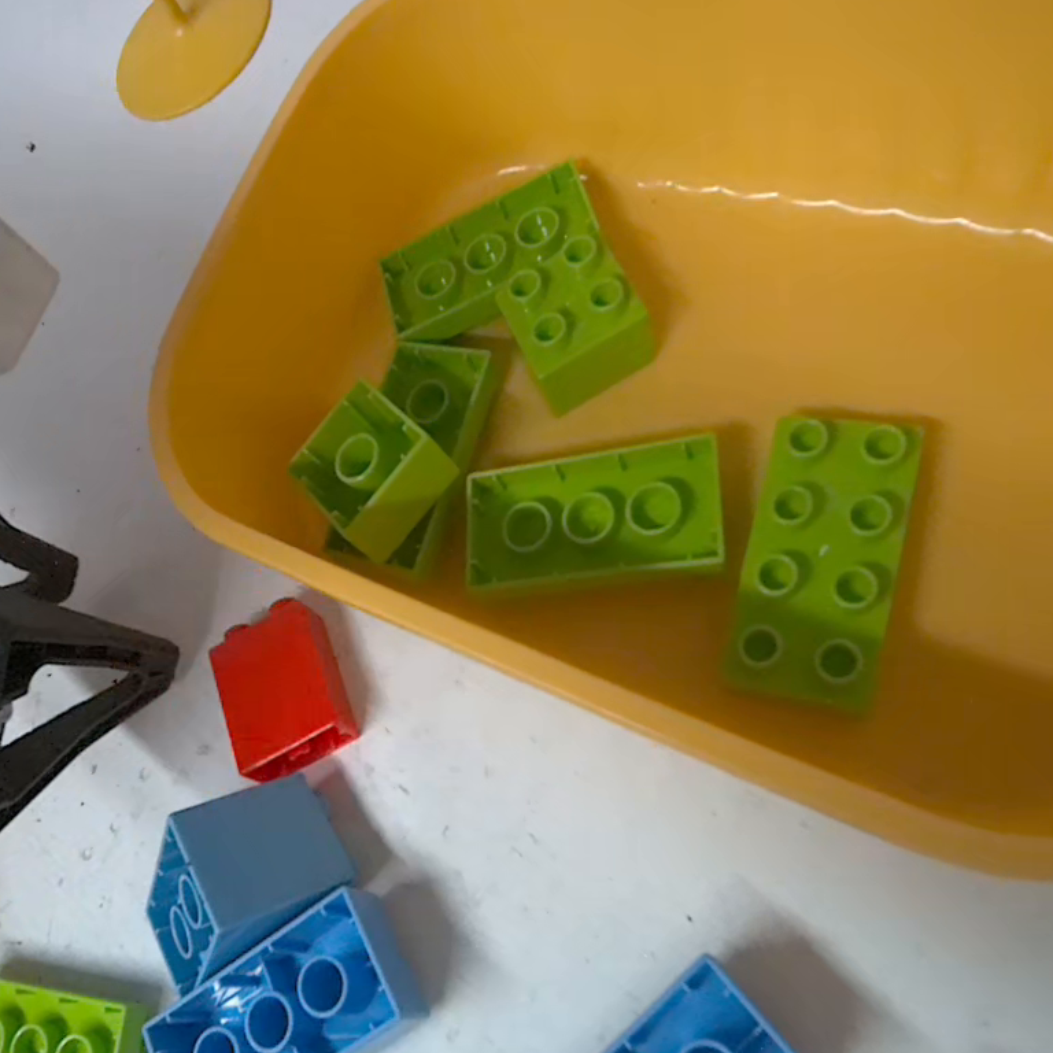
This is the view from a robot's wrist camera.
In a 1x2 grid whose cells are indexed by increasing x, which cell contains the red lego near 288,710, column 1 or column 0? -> column 0
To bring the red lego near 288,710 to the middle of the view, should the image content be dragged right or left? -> right
